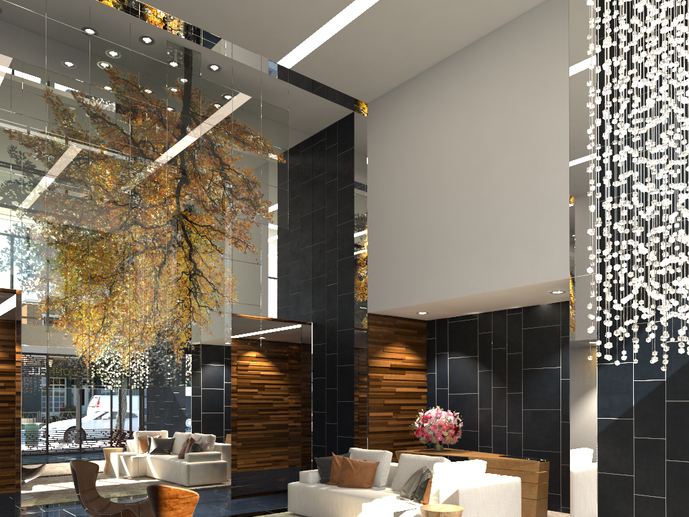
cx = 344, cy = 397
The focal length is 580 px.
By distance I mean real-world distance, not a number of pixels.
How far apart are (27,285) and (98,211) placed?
1.32 metres

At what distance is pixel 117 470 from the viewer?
25.0 ft

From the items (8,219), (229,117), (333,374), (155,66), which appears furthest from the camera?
(333,374)

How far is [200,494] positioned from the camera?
330 inches

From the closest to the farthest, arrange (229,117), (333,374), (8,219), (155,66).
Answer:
(8,219)
(155,66)
(229,117)
(333,374)

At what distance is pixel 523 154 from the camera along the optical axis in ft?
21.9

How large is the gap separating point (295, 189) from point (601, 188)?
509 cm

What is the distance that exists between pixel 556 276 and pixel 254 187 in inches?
165

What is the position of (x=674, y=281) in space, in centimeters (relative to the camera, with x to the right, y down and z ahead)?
(253, -89, 446)

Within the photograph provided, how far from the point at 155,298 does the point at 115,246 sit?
2.39 feet

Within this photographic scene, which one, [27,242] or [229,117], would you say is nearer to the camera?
[27,242]

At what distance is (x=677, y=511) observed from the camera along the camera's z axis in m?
5.40

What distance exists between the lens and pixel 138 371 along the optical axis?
6.88 m

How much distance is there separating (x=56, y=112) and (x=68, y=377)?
3015 mm

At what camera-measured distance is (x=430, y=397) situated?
9.43 metres

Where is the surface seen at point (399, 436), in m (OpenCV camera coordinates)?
(0.86, 0.60, 9.05)

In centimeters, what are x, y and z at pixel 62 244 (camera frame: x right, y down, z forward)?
(-309, -168, 635)

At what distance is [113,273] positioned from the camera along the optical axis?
6701mm

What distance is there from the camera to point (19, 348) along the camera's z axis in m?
6.98

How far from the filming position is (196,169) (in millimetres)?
7372

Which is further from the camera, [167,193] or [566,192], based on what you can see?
[167,193]

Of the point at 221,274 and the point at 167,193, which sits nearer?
the point at 167,193

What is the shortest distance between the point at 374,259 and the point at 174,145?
10.1 ft
